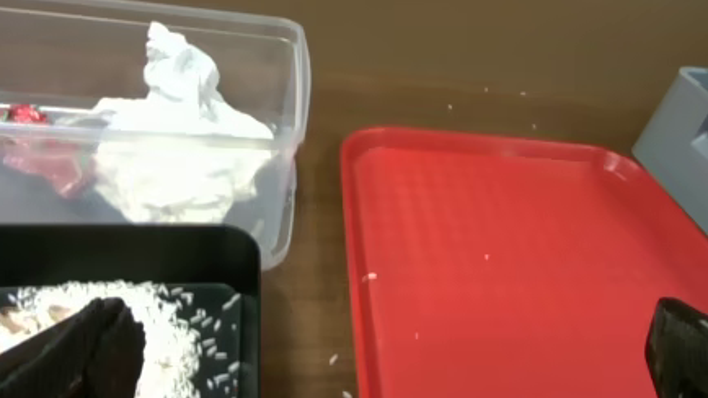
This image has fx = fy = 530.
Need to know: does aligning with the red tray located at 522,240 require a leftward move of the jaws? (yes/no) No.
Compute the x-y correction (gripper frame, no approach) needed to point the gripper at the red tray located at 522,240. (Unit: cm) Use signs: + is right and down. (9.9, 18.0)
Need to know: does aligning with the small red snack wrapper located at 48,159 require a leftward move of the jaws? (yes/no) Yes.
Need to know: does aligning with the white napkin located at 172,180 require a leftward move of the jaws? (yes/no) Yes.
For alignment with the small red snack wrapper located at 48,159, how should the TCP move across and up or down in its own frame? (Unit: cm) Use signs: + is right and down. (-18.0, 5.7)
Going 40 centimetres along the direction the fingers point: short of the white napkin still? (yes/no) No.
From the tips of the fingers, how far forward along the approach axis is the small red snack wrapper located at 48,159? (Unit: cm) 16.9
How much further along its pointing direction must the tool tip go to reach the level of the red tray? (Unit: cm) 26.5
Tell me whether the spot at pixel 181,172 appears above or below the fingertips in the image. Above.
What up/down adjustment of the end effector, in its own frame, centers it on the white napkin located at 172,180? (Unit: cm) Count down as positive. 8.2
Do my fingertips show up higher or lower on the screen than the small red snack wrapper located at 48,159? Lower.
